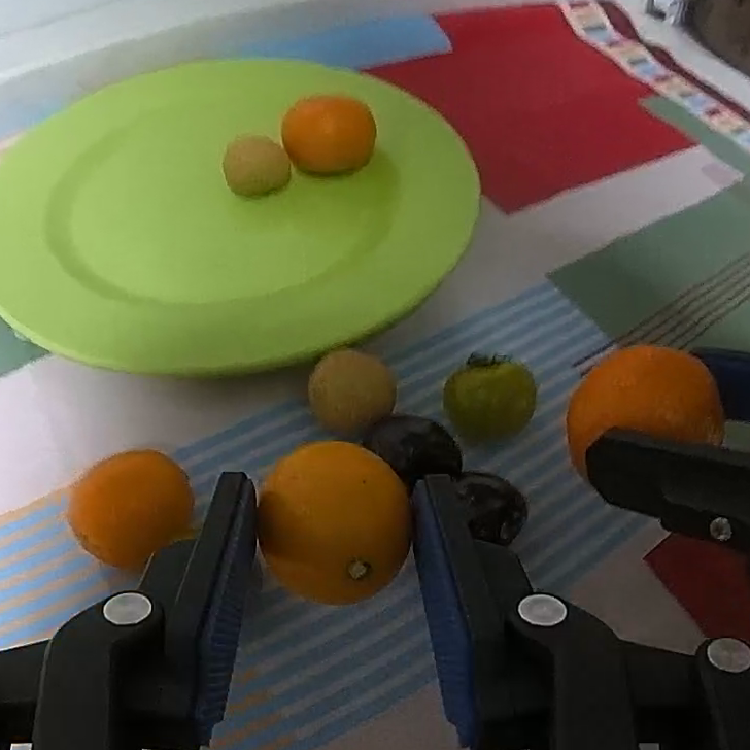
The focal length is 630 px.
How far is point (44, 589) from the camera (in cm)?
15.7
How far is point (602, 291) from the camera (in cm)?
24.4
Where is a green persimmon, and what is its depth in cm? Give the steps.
Position in the image: (488, 398)
Endpoints: (441, 399), (537, 399)
Apparent size = 537 - 441 = 96 px
Actual size ≈ 3.0 cm
Distance from the camera = focal length * actual size / apparent size = 630 * 3.0 / 96 = 19.7 cm
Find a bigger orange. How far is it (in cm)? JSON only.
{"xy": [645, 406], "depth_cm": 13.3}
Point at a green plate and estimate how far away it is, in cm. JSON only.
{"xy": [134, 272], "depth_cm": 23.6}
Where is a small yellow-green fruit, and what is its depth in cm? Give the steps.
Position in the image: (257, 166)
Endpoints: (222, 168), (290, 163)
Apparent size = sqrt((290 - 222)^2 + (168 - 163)^2) = 68 px
Actual size ≈ 2.9 cm
Distance from the camera = focal length * actual size / apparent size = 630 * 2.9 / 68 = 26.9 cm
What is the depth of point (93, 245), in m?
0.246
